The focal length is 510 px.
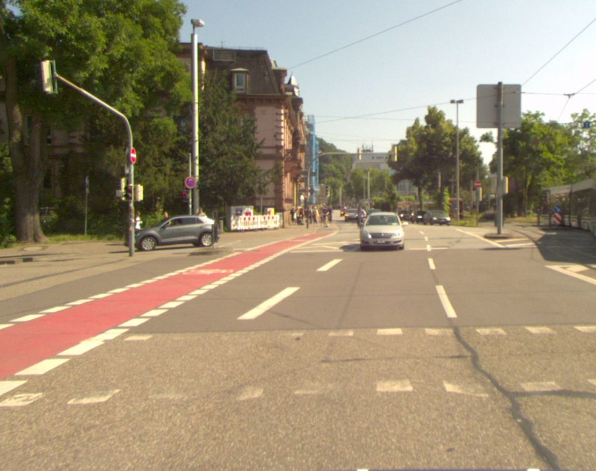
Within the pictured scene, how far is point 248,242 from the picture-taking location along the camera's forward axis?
27112 millimetres

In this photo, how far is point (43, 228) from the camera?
2907 centimetres

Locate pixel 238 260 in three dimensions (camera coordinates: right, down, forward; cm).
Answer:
(-191, 85, 1817)

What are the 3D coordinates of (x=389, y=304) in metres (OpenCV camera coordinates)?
(1.73, 1.26, 9.14)

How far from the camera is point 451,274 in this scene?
1300cm

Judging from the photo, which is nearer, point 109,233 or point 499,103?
point 499,103

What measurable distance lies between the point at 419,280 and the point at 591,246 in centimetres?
1374

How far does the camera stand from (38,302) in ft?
36.0

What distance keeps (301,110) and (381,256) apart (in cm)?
5222

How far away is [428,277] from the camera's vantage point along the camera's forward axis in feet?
40.8

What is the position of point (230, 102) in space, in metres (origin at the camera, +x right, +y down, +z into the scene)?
(-4.04, -8.51, 32.86)

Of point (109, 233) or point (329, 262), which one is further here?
point (109, 233)

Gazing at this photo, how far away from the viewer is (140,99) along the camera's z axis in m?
29.5

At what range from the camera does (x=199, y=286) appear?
39.8 feet

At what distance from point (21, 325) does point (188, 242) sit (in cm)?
1552

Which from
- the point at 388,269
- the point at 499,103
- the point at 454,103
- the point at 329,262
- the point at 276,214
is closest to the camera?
the point at 388,269

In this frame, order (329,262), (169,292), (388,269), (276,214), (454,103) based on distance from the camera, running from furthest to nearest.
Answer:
(454,103) → (276,214) → (329,262) → (388,269) → (169,292)

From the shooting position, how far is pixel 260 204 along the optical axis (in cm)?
3968

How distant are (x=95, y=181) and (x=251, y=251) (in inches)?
489

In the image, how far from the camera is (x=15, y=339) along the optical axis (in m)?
7.59

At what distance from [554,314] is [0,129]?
42291 millimetres

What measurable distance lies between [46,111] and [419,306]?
23.0 meters

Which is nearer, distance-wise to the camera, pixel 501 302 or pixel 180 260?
pixel 501 302
